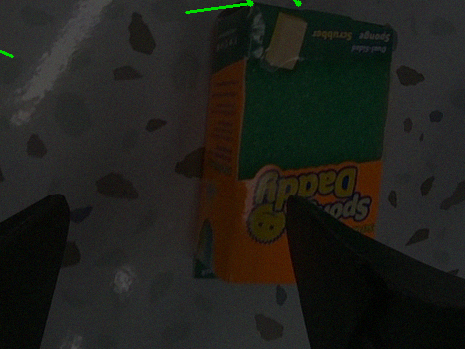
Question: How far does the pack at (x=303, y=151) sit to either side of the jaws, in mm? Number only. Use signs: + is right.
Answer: 53

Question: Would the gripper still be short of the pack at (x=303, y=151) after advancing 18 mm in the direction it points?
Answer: yes

